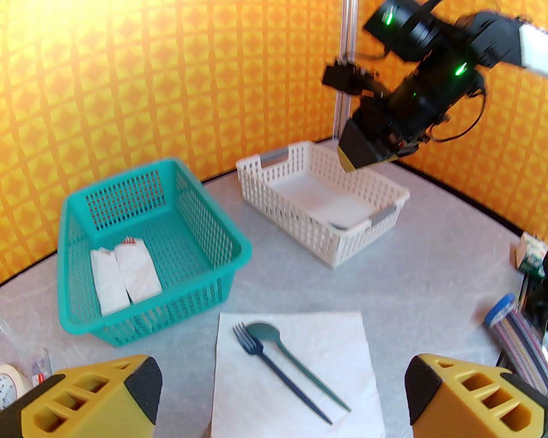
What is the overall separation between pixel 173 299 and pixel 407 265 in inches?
15.13

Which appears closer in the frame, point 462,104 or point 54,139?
point 54,139

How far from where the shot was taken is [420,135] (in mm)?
268

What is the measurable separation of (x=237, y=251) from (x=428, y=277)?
32.8 centimetres

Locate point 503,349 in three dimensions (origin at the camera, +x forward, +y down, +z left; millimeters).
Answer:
(302, 187, -352)

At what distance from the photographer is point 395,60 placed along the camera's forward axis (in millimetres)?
674

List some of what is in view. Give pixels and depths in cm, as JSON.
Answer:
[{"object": "fork", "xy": [282, 377], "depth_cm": 31.4}]

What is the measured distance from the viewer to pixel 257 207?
1.882ft

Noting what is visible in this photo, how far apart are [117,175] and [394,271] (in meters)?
0.548

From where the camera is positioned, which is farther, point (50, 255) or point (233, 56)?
point (233, 56)

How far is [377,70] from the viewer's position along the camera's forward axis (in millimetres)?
738

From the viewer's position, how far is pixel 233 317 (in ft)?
1.266

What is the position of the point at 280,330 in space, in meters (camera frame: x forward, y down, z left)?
(0.372, 0.137, -0.004)

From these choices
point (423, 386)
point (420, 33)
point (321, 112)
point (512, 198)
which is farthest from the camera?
point (321, 112)

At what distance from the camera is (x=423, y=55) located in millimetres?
205

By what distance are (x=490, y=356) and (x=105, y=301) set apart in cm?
59.4

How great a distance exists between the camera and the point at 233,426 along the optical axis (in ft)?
0.866

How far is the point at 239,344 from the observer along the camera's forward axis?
35.2cm
